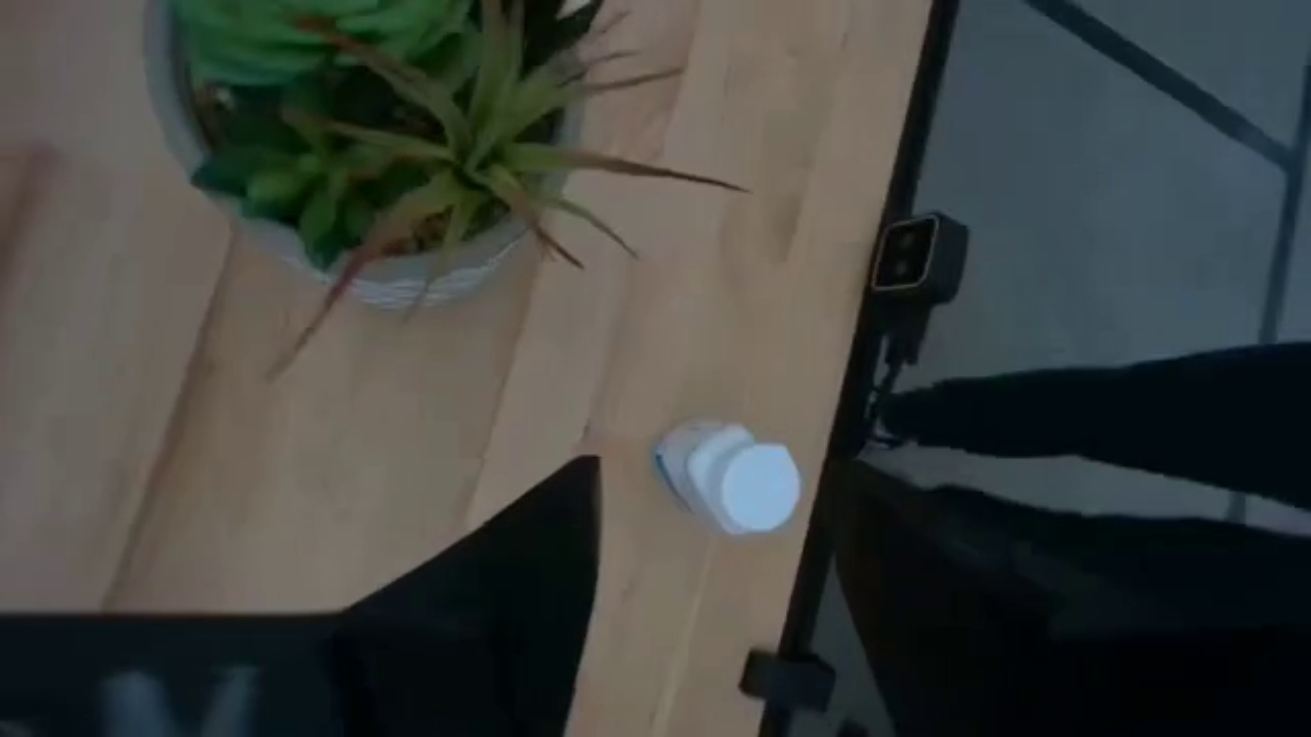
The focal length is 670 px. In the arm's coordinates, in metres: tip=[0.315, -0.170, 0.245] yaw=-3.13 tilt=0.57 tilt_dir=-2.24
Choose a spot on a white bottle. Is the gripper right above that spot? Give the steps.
White bottle: at (730, 473)
Spot straight below the gripper: (500, 452)
Offset right in the image ≈ 0.091 m
Offset up in the image ≈ -0.010 m
Image right, in the arm's axes = (cos(yaw), sin(yaw)) = (cos(-3.13), sin(-3.13)) = (-1.000, -0.012)
Image up, in the arm's axes = (-sin(yaw), cos(yaw)) = (0.012, -1.000)
Move = offset right × image right + offset up × image up = 0.091 × (-1.000, -0.012) + (-0.010) × (0.012, -1.000) = (-0.091, 0.009) m
Goal = tip + move = (0.315, -0.170) + (-0.091, 0.009) = (0.224, -0.161) m
Distance to move = √((-0.091)² + 0.009²) = 0.091 m
Lined up (within 0.02 m)? 0.091 ≥ 0.02, so no
